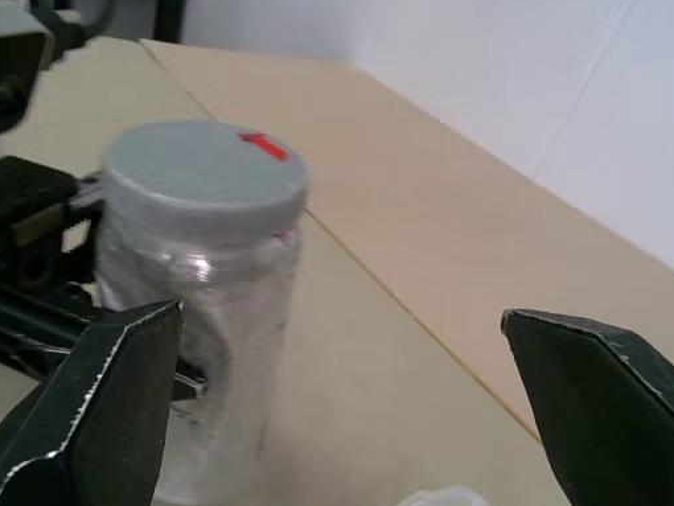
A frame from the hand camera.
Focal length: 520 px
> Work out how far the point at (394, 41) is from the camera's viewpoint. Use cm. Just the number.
85.5
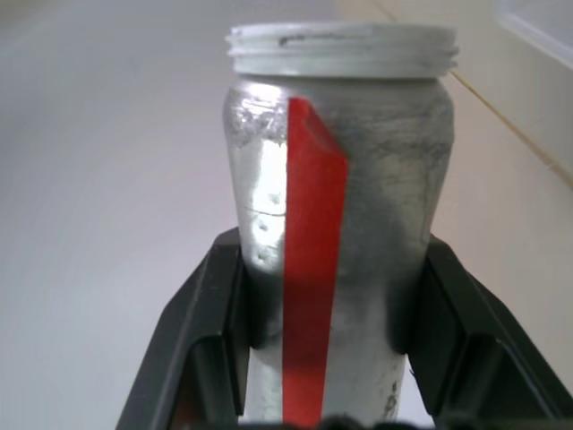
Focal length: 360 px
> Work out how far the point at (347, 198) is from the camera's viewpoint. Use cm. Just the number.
5.8
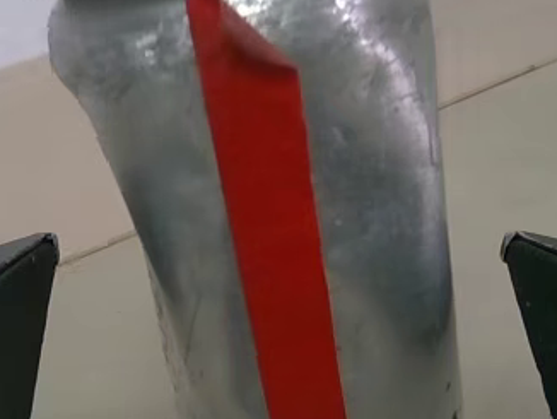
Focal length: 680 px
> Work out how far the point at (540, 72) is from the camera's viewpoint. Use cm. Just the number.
29.9
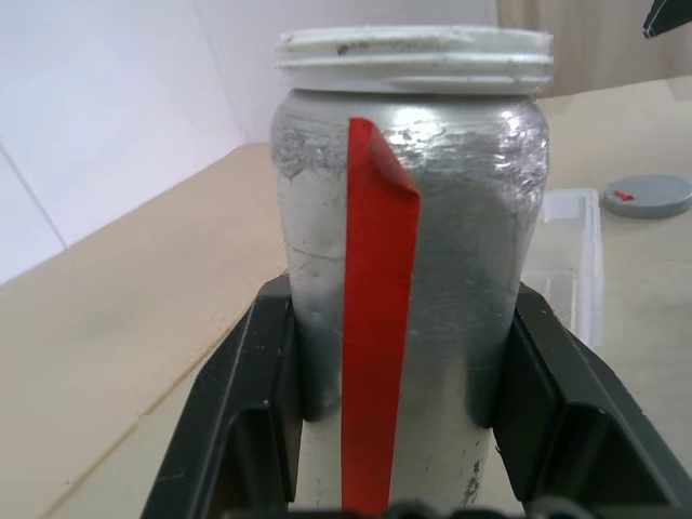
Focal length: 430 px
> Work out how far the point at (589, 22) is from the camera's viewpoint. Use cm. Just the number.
84.1
